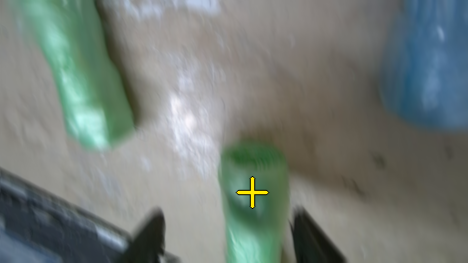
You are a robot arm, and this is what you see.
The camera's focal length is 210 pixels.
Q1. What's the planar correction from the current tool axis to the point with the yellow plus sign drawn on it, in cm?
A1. Right by 1.2 centimeters, up by 0.3 centimeters.

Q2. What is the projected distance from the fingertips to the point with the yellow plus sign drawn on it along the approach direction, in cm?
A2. 1.3 centimeters.

